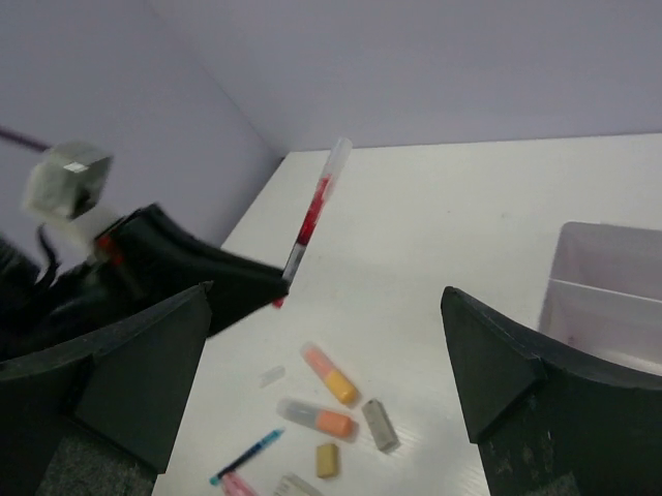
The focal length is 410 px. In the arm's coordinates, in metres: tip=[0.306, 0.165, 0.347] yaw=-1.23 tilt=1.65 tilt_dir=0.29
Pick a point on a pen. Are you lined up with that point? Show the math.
Pen: pixel (274, 434)
Going straight down, the gripper lands: below the image
Error right in the image ≈ -0.283 m
Error up in the image ≈ 0.105 m
Image right, in the arm's axes = (cos(yaw), sin(yaw)) = (cos(-1.23), sin(-1.23)) = (0.334, -0.942)
Image up, in the arm's axes = (-sin(yaw), cos(yaw)) = (0.942, 0.334)
Move = error right × image right + error up × image up = -0.283 × (0.334, -0.942) + 0.105 × (0.942, 0.334) = (0.004, 0.302) m
New position = tip + move = (0.306, 0.165) + (0.004, 0.302) = (0.310, 0.467) m
Length of the move = √(0.004² + 0.302²) = 0.302 m
Lined up (within 0.02 m)? 0.302 ≥ 0.02, so no
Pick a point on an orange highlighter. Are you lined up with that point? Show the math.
Orange highlighter: pixel (338, 384)
Going straight down, the gripper lands: below the image
Error right in the image ≈ -0.179 m
Error up in the image ≈ 0.141 m
Image right, in the arm's axes = (cos(yaw), sin(yaw)) = (cos(-1.23), sin(-1.23)) = (0.334, -0.942)
Image up, in the arm's axes = (-sin(yaw), cos(yaw)) = (0.942, 0.334)
Move = error right × image right + error up × image up = -0.179 × (0.334, -0.942) + 0.141 × (0.942, 0.334) = (0.073, 0.216) m
New position = tip + move = (0.306, 0.165) + (0.073, 0.216) = (0.379, 0.381) m
Length of the move = √(0.073² + 0.216²) = 0.228 m
Lined up (within 0.02 m)? 0.228 ≥ 0.02, so no
